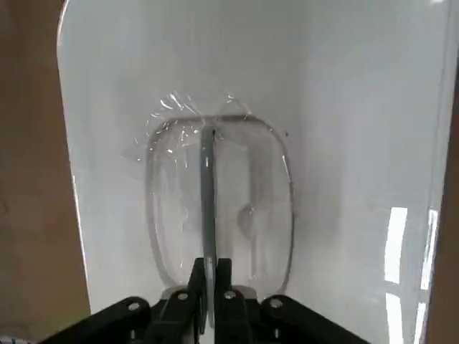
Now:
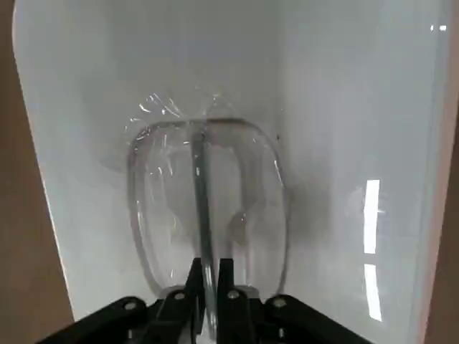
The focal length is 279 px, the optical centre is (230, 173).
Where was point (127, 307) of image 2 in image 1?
on the gripper
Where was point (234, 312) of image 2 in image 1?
on the gripper
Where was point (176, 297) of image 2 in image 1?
on the gripper
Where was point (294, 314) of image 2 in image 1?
on the gripper
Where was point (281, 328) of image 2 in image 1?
on the gripper
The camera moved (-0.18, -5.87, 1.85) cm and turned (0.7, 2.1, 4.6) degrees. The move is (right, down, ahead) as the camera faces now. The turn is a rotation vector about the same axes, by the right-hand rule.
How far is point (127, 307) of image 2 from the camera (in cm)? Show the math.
Same point in image 1: it moves with the camera, so can't triangulate
Depth ≈ 10.2 cm
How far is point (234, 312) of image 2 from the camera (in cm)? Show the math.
Same point in image 1: it moves with the camera, so can't triangulate
Depth ≈ 9.5 cm
